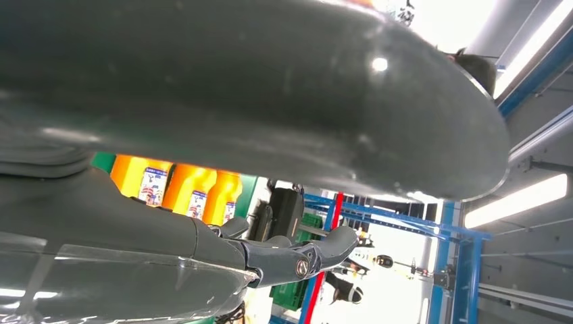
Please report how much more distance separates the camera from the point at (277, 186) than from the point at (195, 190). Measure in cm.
55.2
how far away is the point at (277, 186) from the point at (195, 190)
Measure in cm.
56.8
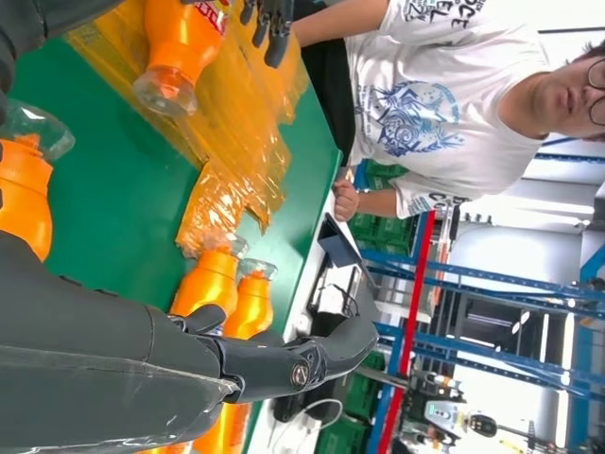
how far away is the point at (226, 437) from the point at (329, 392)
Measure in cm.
41.5
